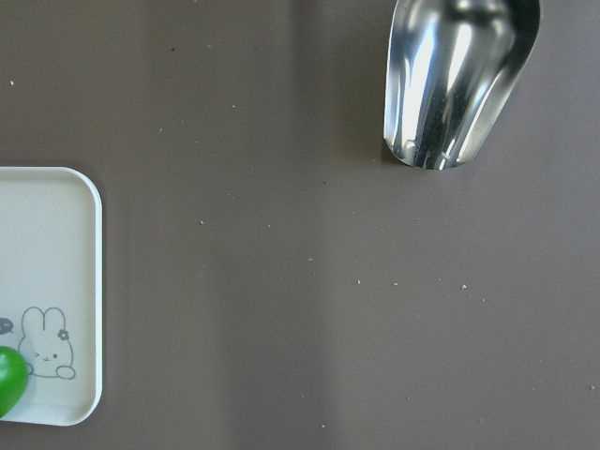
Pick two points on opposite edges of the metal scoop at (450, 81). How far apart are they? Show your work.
Physical span ≈ 8.9 cm
Opposite edges: (385, 76), (515, 87)
Span in the image = √((515 - 385)² + (87 - 76)²) = 130 px
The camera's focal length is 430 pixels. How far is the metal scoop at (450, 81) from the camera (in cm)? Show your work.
Distance = focal length · physical span / span in the image = 430 · 8.9 / 130 = 29.4 cm
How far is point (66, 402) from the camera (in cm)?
38.0
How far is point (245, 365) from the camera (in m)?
0.362
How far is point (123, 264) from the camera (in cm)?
37.2
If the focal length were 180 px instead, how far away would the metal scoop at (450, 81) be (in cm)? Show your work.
Distance = focal length · physical span / span in the image = 180 · 8.9 / 130 = 12.3 cm
